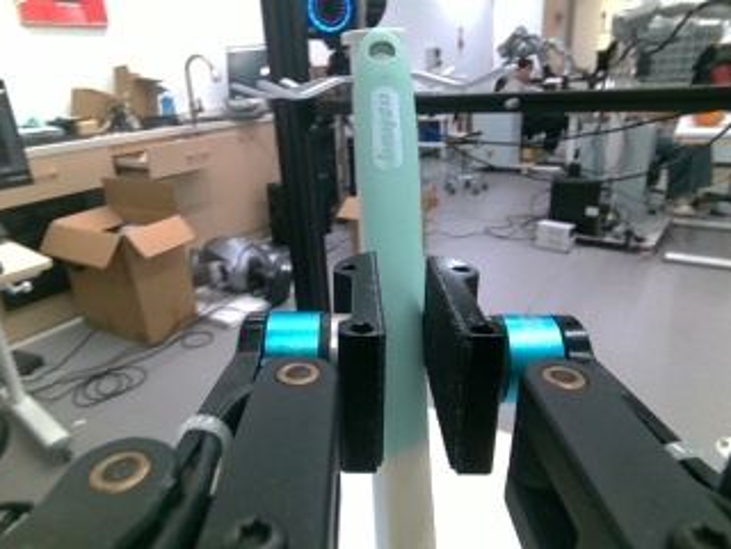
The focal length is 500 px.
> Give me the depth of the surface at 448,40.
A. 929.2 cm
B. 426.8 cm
B.
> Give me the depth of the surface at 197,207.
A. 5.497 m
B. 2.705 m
B.
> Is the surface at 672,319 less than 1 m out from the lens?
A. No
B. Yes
A.
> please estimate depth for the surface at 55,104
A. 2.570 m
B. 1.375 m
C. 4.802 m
A.
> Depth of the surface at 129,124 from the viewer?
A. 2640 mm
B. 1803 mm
A.
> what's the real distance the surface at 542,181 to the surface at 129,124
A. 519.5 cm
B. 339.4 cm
B.
